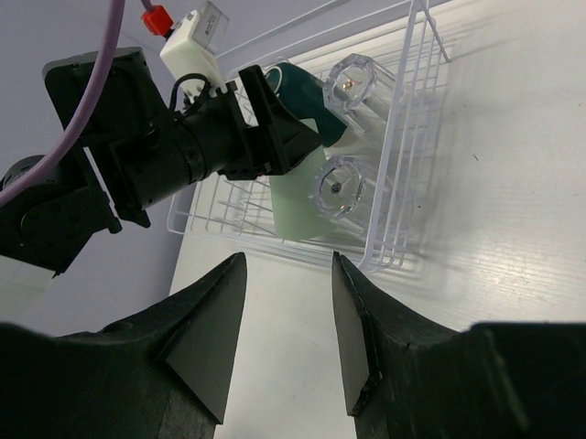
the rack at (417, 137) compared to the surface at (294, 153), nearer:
surface at (294, 153)
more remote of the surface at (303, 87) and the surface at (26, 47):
surface at (26, 47)
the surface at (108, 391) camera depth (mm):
52
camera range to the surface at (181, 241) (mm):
830
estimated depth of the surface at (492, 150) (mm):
367
